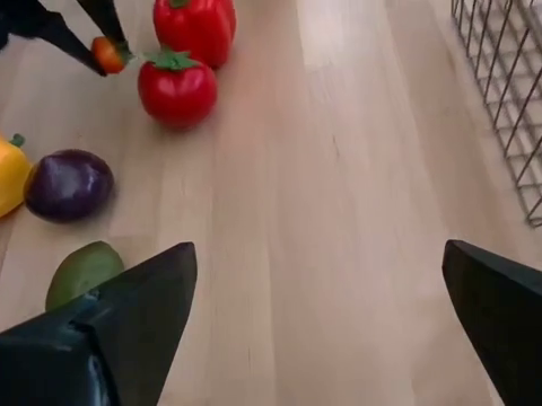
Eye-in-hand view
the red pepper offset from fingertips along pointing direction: 0.273m
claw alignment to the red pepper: 0.088m to the left, 0.092m up
